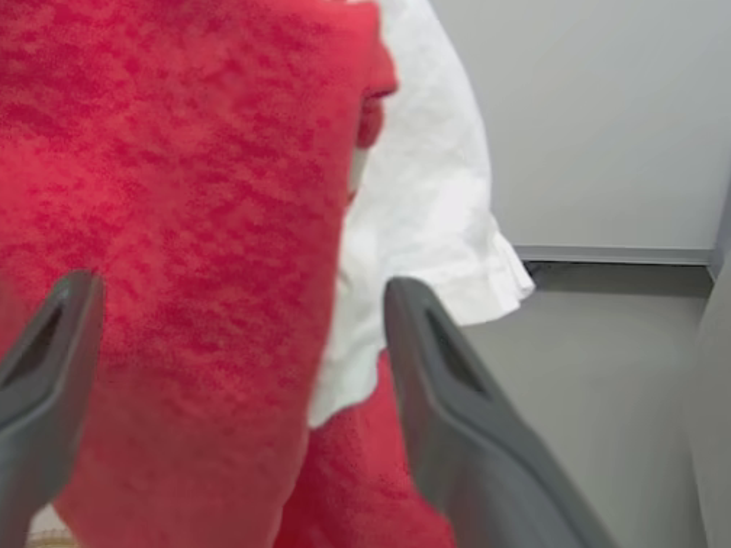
[INFO] Distance (the surface at column 562, row 13, the surface at column 97, row 58): 66.1 cm.
[INFO] range to the surface at column 95, row 231: 11.1 cm.
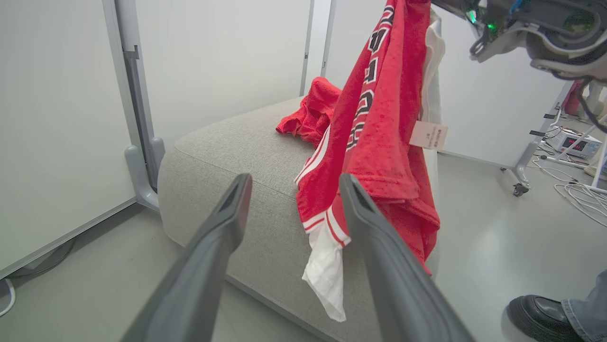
[INFO] Distance (the surface at column 74, row 224, the surface at column 539, row 99): 191.1 cm.
[INFO] range to the surface at column 135, row 33: 57.2 cm.
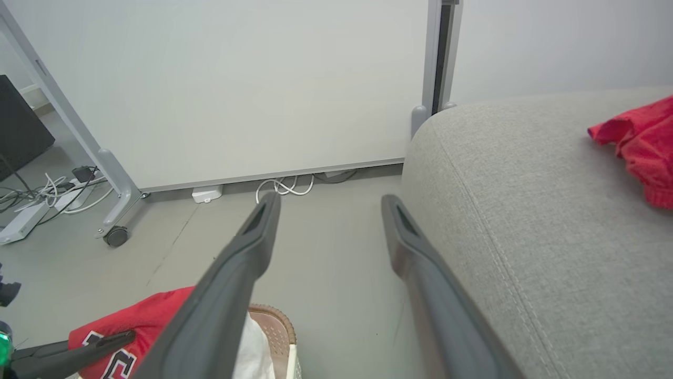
[INFO] Distance (the surface at column 511, row 213, the surface at column 221, row 116): 71.2 cm.
[INFO] range to the surface at column 221, row 116: 71.1 cm.
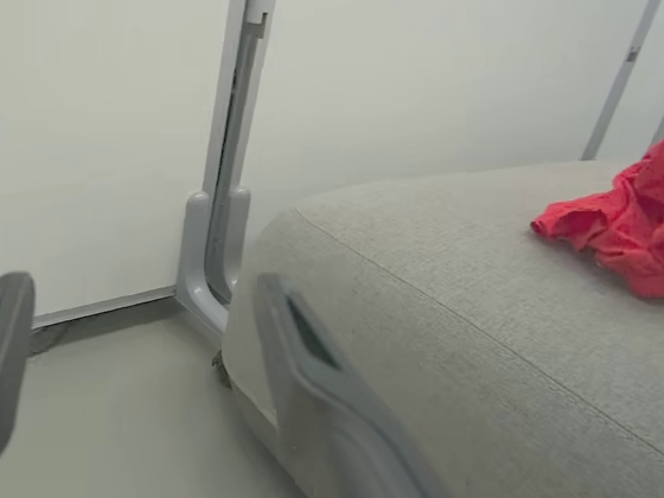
[INFO] Distance (the surface at column 544, row 282, the surface at column 454, row 376): 11.6 cm.
[INFO] range to the surface at column 176, row 131: 78.8 cm.
